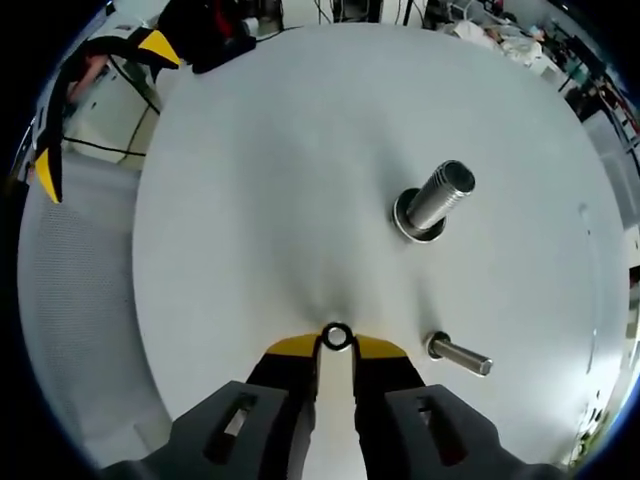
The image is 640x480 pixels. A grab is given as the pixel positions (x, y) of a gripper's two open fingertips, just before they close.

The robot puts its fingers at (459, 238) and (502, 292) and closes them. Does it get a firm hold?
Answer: No

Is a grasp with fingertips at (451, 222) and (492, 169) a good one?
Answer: No

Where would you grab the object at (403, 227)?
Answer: [[404, 177], [455, 232]]

